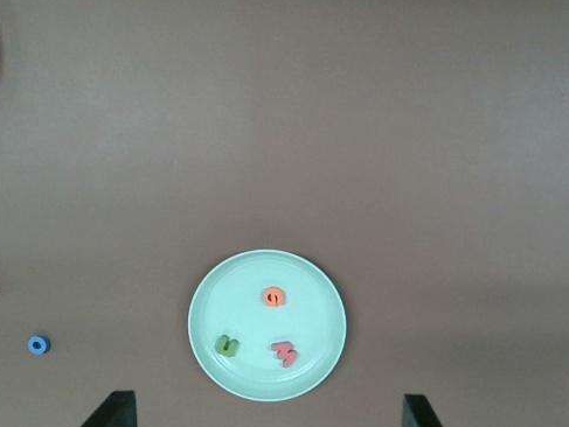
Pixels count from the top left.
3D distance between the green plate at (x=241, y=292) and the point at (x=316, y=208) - 14cm
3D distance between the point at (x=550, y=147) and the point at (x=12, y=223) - 69cm
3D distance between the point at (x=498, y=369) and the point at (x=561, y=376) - 8cm
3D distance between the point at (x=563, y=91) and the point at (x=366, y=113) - 24cm
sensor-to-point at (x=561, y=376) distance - 56cm
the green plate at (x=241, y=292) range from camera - 58cm
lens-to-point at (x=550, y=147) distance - 54cm
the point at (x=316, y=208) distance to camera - 57cm
